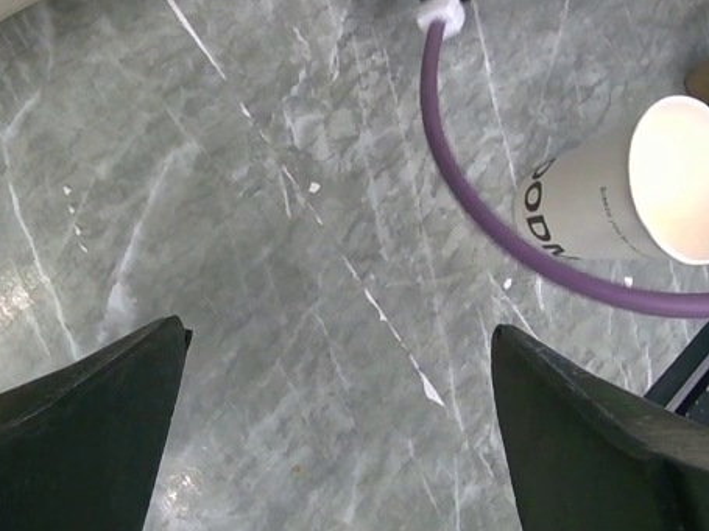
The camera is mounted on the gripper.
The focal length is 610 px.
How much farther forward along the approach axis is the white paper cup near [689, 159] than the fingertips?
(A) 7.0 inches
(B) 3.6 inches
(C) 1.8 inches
A
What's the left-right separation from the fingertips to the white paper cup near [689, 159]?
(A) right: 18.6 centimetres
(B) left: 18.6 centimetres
A
